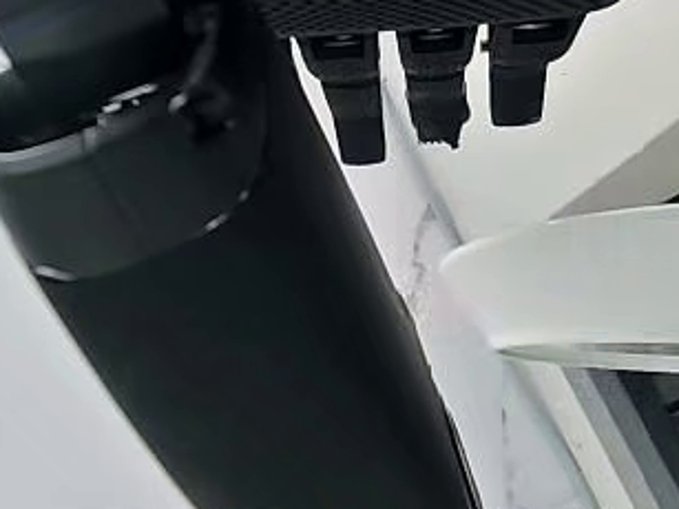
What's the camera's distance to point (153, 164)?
Its depth is about 5.7 cm.
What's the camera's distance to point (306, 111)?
Its depth is about 6.6 cm.
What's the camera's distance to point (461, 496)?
Its depth is about 8.3 cm.
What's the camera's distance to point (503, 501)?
Its depth is about 51.4 cm.
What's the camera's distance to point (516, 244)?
Its depth is about 19.3 cm.
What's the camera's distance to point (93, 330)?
Its depth is about 6.5 cm.
